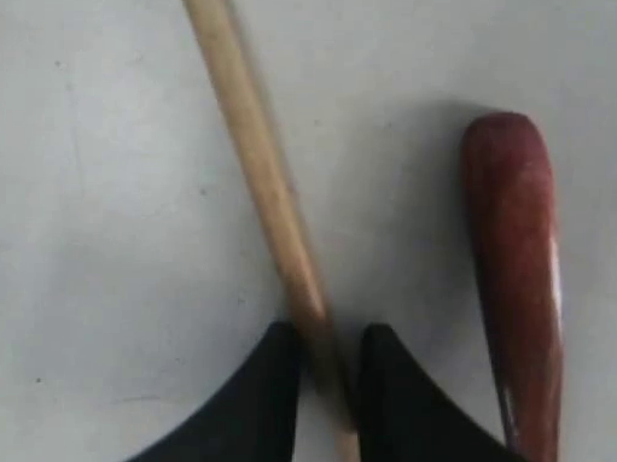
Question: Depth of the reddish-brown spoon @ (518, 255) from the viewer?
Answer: 10.9 cm.

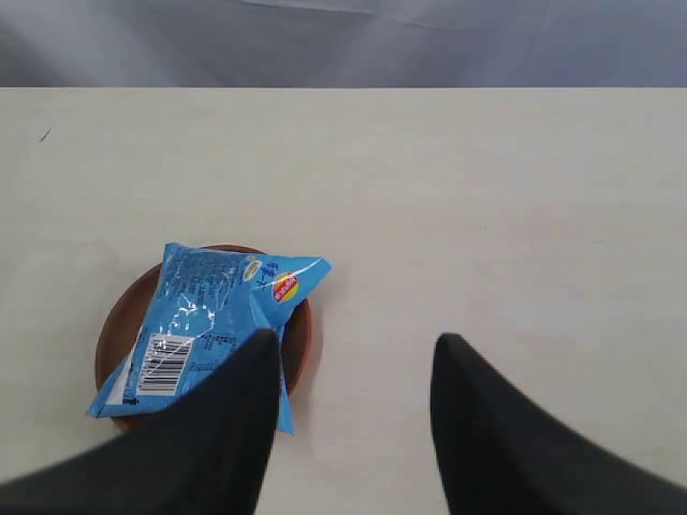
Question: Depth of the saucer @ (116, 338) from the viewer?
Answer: 37.4 cm.

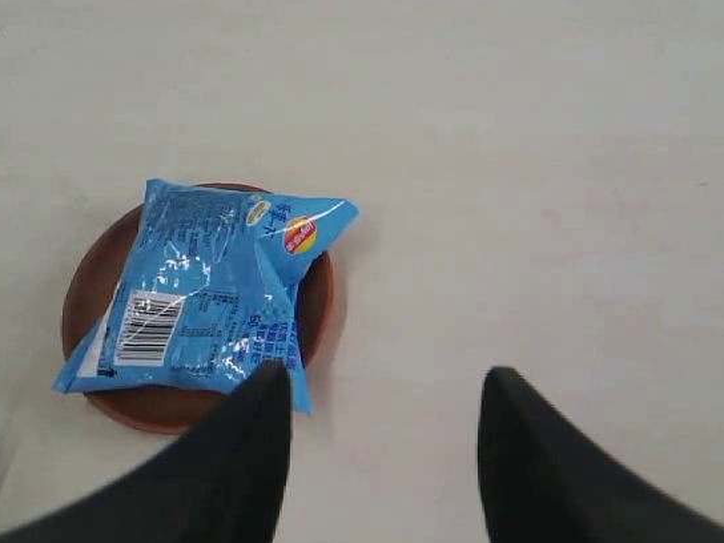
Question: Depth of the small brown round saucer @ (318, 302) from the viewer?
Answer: 35.7 cm.

